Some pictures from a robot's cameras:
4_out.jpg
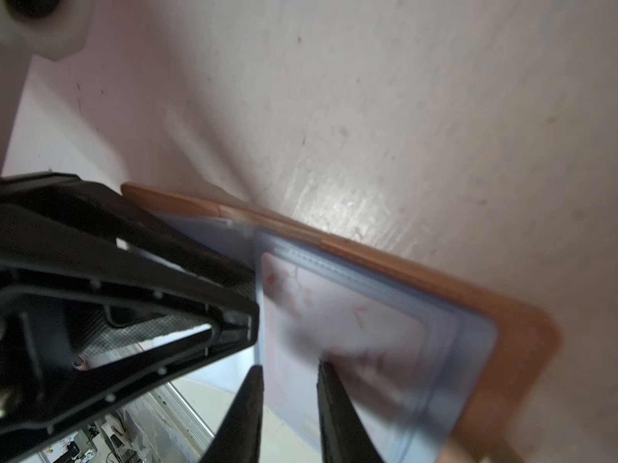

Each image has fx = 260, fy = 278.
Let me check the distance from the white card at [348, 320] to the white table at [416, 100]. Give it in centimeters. 6.3 centimetres
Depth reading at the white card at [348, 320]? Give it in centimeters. 8.8 centimetres
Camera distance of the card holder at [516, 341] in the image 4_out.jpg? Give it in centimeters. 6.7 centimetres
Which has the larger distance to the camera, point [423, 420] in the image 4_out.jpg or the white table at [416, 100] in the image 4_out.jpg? point [423, 420] in the image 4_out.jpg
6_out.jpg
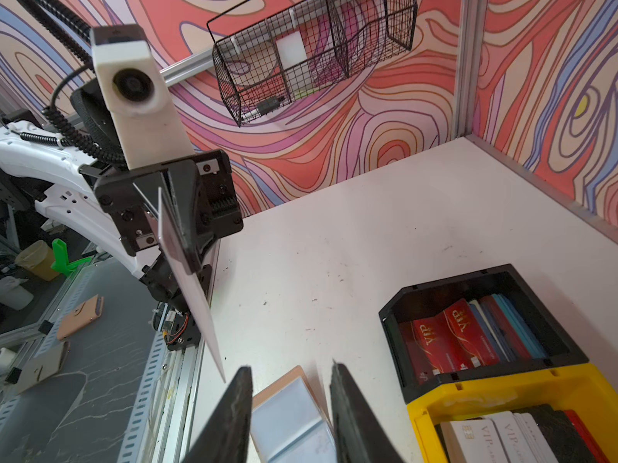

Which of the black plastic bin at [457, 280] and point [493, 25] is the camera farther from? point [493, 25]
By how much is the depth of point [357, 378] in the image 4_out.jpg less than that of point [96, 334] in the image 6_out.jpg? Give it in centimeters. 51.0 centimetres
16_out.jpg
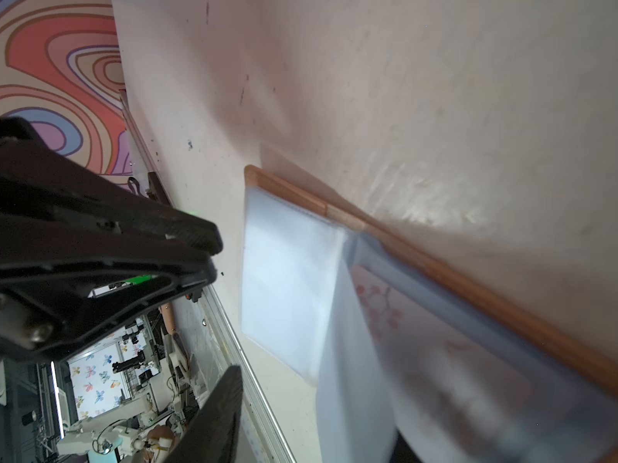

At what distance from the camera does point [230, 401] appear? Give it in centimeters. 7.6 centimetres
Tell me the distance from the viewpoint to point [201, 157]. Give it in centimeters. 21.7 centimetres
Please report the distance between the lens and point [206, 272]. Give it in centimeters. 9.9 centimetres
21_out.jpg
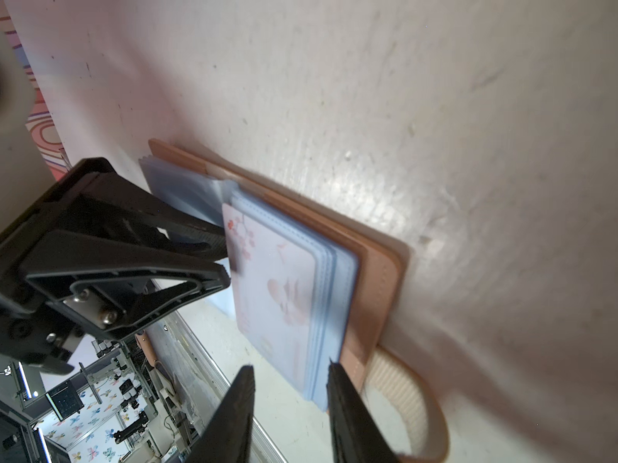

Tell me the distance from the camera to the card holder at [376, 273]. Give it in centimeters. 8.9 centimetres
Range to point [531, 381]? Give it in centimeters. 7.2 centimetres
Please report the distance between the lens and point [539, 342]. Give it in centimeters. 6.7 centimetres
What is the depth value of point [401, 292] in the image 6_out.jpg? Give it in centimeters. 38.5 centimetres
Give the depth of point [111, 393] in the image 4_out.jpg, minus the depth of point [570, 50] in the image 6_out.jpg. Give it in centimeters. -38.0 centimetres
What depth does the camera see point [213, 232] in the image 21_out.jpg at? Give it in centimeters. 13.3 centimetres
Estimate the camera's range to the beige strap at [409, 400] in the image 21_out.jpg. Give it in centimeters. 10.2 centimetres
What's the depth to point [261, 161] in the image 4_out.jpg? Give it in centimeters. 8.4 centimetres
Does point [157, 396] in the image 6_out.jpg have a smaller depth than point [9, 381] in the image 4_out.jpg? no
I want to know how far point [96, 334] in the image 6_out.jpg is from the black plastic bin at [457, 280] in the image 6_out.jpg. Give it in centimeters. 78.3 centimetres
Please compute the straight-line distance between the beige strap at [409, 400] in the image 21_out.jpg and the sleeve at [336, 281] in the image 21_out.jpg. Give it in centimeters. 5.1 centimetres
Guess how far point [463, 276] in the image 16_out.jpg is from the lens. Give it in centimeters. 7.9 centimetres
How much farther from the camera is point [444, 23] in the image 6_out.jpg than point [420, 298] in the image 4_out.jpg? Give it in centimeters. 53.4 centimetres
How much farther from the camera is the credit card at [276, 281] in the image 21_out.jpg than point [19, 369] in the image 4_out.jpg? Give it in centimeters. 5.4 centimetres
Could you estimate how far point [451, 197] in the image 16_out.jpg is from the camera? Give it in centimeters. 7.5 centimetres
